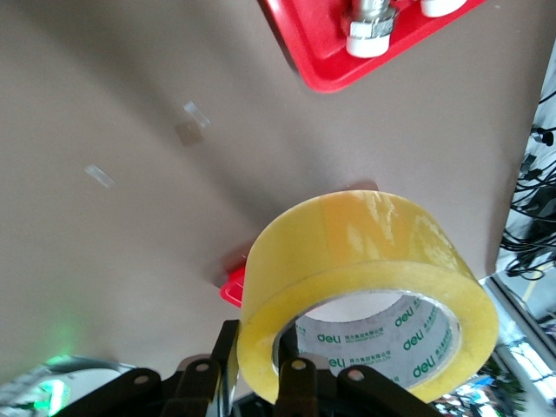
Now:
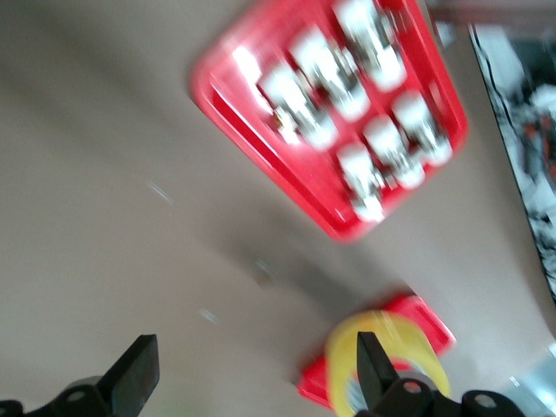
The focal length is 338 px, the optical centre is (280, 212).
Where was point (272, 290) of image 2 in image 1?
[202, 155]
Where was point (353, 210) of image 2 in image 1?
[343, 48]
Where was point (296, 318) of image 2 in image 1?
[231, 203]
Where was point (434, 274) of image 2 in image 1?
[411, 179]
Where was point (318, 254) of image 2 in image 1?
[277, 111]
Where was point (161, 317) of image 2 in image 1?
[14, 162]
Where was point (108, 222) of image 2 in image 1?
out of view
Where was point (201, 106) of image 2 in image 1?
out of view
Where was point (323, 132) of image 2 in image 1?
out of view
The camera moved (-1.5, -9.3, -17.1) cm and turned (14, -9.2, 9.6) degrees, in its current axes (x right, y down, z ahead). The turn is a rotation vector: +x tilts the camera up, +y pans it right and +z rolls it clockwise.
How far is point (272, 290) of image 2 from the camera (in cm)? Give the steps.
Same point in image 1: (202, 155)
Lens distortion: small
Corrected for the turn = (202, 155) rotated by (-14, 9.2, -9.6) degrees = (257, 247)
Parallax in y = 247 - 290 = -43 px
Pixels from centre = 247 - 212 = 35 px
Depth = (focal length * move down - pixels from centre * move ahead) / parallax = (338 * (-9.3) - 35 * (-17.1)) / (-43) = (-3143.4 - (-598.5)) / (-43) = -2544.9 / (-43) = 59.2 cm
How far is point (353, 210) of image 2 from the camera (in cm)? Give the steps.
Same point in image 1: (343, 48)
Lens distortion: small
Corrected for the turn = (343, 48) rotated by (-14, 9.2, -9.6) degrees = (373, 125)
Parallax in y = 125 - 210 = -85 px
Pixels from centre = 125 - 212 = -87 px
Depth = (focal length * move down - pixels from centre * move ahead) / parallax = (338 * (-9.3) - (-87) * (-17.1)) / (-85) = (-3143.4 - 1487.7) / (-85) = -4631.1 / (-85) = 54.5 cm
